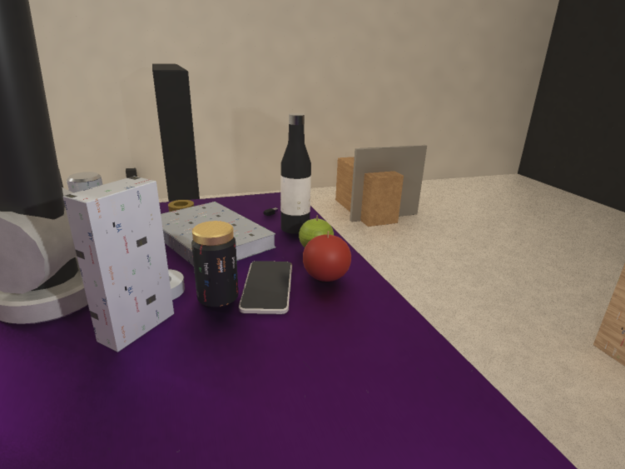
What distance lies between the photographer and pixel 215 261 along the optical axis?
1.776 feet

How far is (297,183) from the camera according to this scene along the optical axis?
778 mm

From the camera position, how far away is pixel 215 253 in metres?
0.54

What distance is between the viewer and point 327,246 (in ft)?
2.03

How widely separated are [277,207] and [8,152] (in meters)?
0.56

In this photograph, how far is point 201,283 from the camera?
0.56 m

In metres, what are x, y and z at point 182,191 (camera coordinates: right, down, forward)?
(-0.603, -0.201, 1.866)

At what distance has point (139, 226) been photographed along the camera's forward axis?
474 millimetres

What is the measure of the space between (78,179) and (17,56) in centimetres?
25.9

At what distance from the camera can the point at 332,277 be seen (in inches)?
24.69

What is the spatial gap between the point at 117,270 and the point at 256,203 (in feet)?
1.76

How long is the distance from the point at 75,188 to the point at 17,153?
20.8 cm

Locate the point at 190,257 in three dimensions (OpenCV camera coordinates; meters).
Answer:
(-0.209, 0.040, 0.688)

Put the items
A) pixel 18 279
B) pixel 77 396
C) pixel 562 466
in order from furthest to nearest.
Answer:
1. pixel 18 279
2. pixel 77 396
3. pixel 562 466

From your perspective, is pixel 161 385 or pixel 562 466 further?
pixel 161 385

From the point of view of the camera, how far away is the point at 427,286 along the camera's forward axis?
89.68 inches

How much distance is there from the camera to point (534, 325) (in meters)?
1.98

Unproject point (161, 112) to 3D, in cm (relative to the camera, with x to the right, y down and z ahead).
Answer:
(-64.2, -51.8, 170.4)

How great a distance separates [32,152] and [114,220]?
0.493 ft

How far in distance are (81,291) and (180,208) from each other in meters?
0.36

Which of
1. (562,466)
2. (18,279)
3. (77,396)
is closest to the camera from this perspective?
(562,466)
